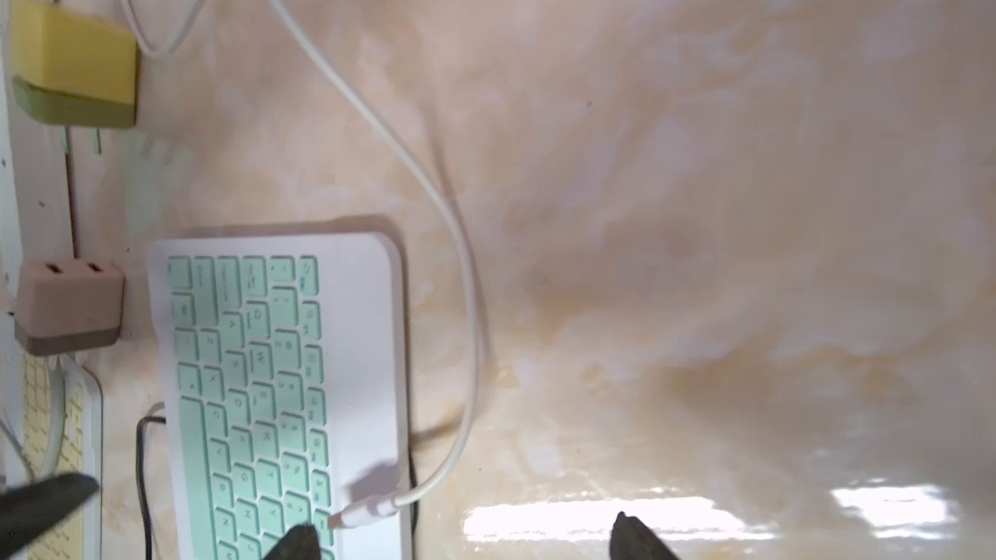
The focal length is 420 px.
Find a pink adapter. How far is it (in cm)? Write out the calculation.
Pixel: (68, 306)
Endpoints: (69, 258), (69, 352)
Apparent size = 352 - 258 = 94 px
Physical size ~ 5.1 cm
Depth = focal length * physical size / apparent size = 420 * 5.1 / 94 = 22.8 cm
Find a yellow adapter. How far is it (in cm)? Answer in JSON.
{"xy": [71, 68], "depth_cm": 20.0}
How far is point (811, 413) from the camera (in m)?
0.107
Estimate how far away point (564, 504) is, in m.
0.141
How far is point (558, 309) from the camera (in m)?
0.135
